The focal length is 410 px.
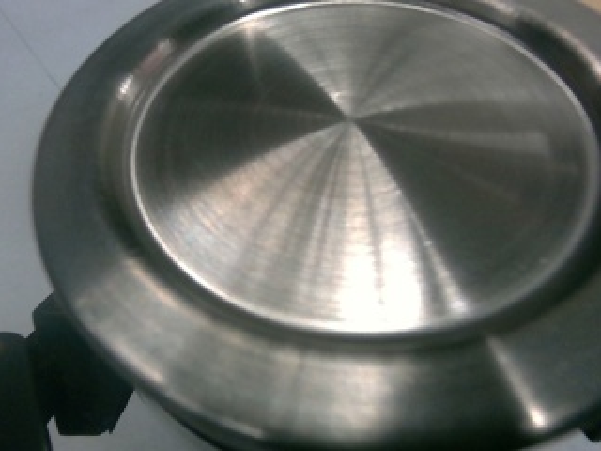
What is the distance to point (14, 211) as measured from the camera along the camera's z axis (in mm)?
183

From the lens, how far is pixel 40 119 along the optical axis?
0.220 m

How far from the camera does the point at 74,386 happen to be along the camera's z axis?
73mm

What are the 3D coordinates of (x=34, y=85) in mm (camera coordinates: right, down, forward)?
(-160, -84, 239)

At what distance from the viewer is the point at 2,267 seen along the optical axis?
16.6cm

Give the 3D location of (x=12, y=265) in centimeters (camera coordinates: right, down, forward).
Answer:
(-12.1, 1.7, 16.6)

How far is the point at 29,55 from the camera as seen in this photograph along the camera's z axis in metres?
0.257

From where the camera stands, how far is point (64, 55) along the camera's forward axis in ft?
0.841

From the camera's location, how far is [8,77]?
0.244 metres

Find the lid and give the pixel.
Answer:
[352, 188]

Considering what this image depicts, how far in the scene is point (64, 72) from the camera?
246 millimetres
